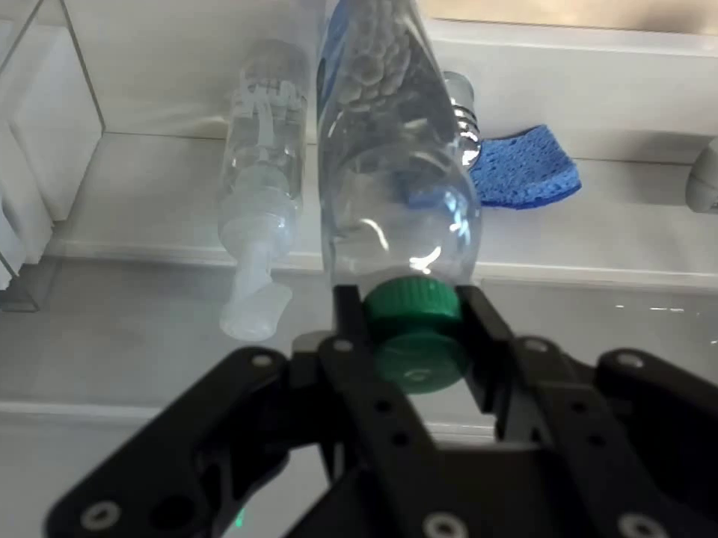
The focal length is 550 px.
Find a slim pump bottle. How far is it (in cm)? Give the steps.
Pixel: (264, 172)
Edges: (220, 186), (301, 194)
Span in pixels = √((301 - 220)² + (194 - 186)²) = 81 px
Physical span ≈ 4.5 cm
Depth = focal length × physical span / span in pixels = 550 × 4.5 / 81 = 30.6 cm
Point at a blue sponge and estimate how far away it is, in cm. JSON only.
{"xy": [525, 168], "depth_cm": 36.5}
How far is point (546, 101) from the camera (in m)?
0.376
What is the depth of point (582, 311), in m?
0.358
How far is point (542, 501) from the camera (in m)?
0.086
